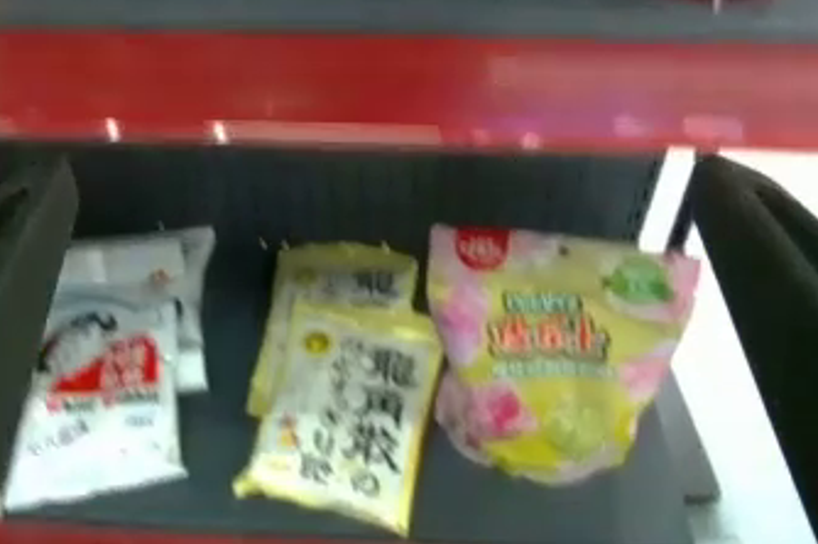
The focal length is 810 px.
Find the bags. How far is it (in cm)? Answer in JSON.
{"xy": [348, 383], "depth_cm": 66.7}
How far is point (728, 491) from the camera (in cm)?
116.5
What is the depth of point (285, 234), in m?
0.803
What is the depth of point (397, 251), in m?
0.807
